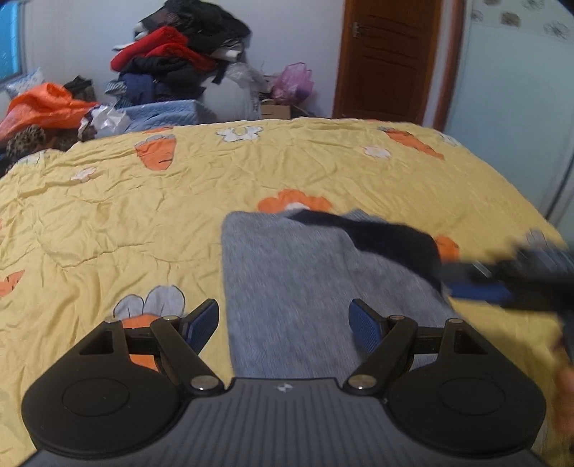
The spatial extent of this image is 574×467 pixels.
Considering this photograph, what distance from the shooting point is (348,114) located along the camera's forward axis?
83.60 inches

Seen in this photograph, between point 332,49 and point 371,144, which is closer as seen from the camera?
point 371,144

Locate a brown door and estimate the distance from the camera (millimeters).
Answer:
(387, 61), 1796 millimeters

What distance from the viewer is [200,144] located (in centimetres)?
49.7

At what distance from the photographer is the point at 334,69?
1.911m

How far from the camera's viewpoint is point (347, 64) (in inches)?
71.88

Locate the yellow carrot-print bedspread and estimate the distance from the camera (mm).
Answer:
[108,223], 307 mm

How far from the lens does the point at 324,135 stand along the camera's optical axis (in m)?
0.553

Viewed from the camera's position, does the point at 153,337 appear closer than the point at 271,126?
Yes

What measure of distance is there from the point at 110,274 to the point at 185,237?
0.100 m

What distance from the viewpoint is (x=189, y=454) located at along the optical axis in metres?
0.036

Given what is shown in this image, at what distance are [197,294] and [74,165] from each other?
18.80 inches

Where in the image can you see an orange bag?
(47, 108)

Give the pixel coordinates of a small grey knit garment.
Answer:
(287, 280)

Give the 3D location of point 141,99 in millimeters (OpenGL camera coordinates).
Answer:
(-818, 798, -1234)

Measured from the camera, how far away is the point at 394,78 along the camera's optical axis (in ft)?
6.244

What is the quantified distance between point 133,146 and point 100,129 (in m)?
0.303

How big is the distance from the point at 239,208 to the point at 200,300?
0.493ft

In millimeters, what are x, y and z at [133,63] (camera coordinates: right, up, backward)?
(-919, 1074, -1187)

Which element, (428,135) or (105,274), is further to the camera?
(428,135)

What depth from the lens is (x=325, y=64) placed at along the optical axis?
188.5 centimetres
